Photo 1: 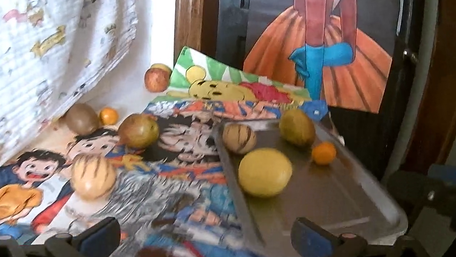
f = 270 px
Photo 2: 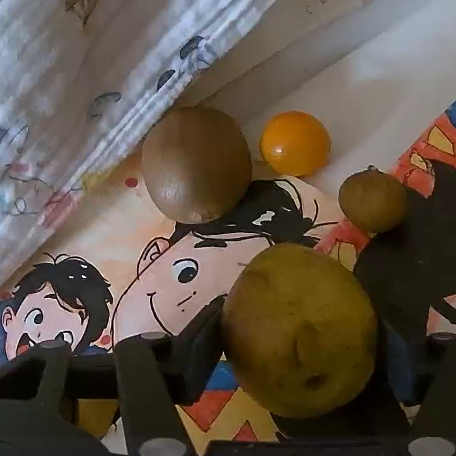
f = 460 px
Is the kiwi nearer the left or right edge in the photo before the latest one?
Left

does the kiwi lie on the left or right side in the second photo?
Right

